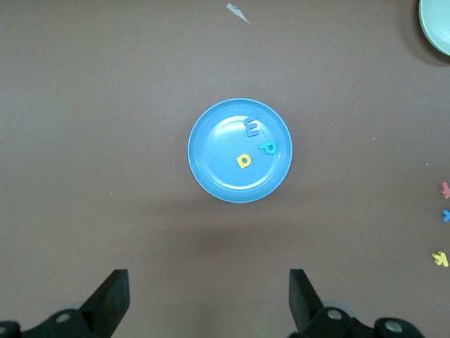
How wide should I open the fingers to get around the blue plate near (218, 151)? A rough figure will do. Approx. 8in.
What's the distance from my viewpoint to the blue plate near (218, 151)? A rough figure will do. Approx. 21in.
